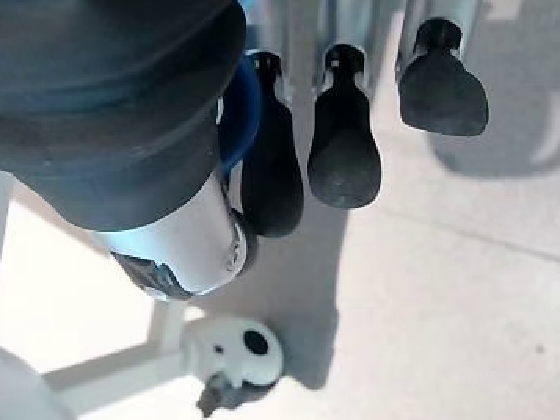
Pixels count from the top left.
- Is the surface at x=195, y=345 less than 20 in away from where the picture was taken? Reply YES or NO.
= NO
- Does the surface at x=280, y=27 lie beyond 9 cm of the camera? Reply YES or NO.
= YES
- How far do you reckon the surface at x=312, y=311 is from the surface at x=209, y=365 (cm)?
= 16.7
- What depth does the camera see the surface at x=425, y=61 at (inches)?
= 4.9
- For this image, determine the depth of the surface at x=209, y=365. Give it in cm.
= 67.8
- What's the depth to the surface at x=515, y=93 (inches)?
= 21.3
